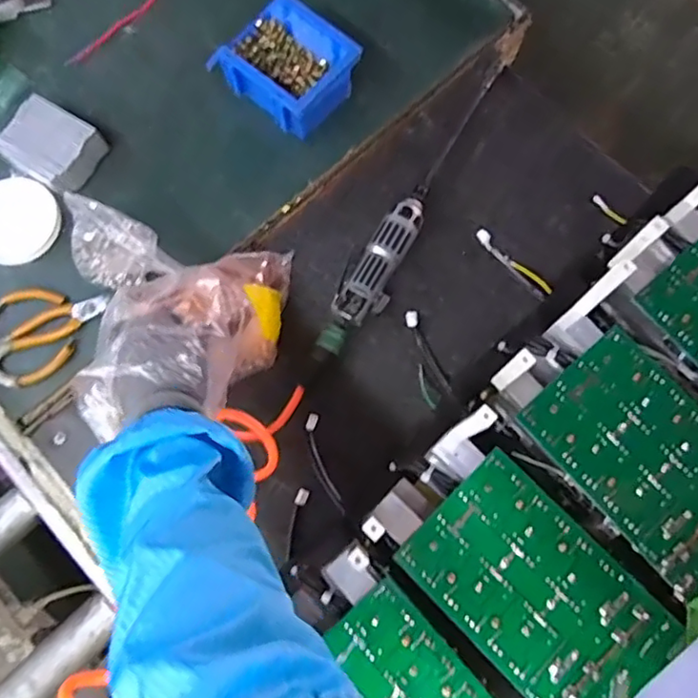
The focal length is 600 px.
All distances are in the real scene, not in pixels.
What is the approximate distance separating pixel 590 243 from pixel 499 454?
0.318 meters

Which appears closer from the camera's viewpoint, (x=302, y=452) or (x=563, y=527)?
(x=563, y=527)

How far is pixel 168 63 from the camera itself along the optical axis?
0.748 m

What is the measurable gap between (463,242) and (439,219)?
0.038 meters

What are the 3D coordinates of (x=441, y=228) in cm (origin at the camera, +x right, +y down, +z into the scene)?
(10.4, -13.6, 67.4)

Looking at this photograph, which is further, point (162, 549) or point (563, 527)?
point (563, 527)

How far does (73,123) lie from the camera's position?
0.665m

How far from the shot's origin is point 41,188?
68.2 cm

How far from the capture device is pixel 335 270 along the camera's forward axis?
67.0 centimetres

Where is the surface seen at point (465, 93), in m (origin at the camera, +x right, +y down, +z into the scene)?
(0.139, -0.303, 0.715)

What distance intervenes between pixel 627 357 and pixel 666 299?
64mm

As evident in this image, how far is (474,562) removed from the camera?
47.2cm

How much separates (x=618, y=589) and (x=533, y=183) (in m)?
0.445

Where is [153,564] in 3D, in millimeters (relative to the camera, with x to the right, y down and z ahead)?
(-110, 120, 332)

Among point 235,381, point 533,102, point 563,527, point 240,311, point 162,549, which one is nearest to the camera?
point 162,549

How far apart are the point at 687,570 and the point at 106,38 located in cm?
85.0

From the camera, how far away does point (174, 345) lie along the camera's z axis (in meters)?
0.473

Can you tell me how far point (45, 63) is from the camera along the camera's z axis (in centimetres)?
73.6

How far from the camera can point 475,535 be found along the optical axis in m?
0.477

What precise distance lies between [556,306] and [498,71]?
1.001 ft

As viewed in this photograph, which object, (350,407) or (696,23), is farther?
(696,23)

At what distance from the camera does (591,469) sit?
48.9 cm

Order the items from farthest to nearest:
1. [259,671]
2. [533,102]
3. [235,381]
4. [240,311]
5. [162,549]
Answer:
[533,102] → [235,381] → [240,311] → [162,549] → [259,671]
